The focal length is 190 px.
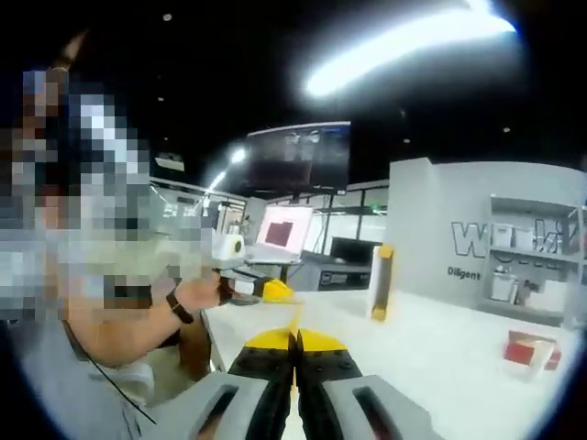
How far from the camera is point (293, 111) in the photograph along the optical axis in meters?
2.24

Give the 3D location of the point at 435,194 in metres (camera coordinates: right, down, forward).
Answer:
(2.102, -0.659, 2.318)

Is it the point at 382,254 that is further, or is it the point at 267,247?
the point at 267,247

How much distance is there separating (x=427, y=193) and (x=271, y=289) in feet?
9.92

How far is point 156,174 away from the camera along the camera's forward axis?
421.9cm

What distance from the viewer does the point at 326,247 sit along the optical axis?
15.834 feet

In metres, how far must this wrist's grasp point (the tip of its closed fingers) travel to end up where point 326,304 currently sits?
0.58

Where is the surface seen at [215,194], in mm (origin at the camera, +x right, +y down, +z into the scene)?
(-2192, -1205, 4947)

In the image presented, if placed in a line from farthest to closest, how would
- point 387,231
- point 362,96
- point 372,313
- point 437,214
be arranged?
point 387,231, point 437,214, point 362,96, point 372,313

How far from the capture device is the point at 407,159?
2.67 meters

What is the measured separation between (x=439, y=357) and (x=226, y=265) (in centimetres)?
51.6

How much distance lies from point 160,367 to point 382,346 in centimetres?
123.6

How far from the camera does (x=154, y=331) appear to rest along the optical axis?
11.26 inches

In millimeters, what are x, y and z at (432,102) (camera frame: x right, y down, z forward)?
(1556, -1553, 1365)

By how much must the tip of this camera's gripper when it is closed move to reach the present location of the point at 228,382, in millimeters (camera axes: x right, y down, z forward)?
(-34, -6, -77)

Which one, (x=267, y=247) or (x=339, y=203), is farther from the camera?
(x=339, y=203)

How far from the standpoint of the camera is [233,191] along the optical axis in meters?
5.19

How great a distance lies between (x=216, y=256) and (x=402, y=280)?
116.30 inches

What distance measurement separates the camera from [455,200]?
6.757 ft

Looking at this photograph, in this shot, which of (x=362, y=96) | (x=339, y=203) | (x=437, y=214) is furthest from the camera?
(x=339, y=203)

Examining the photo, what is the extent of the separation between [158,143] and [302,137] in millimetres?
4070

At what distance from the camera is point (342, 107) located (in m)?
2.01

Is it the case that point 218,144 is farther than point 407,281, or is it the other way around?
point 218,144

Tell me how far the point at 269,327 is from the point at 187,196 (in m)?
5.26

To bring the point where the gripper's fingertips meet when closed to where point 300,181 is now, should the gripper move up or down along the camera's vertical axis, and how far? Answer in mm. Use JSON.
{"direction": "up", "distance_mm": 307}

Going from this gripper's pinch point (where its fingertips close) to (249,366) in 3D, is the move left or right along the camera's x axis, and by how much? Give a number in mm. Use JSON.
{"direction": "left", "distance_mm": 30}

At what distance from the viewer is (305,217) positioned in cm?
83.1
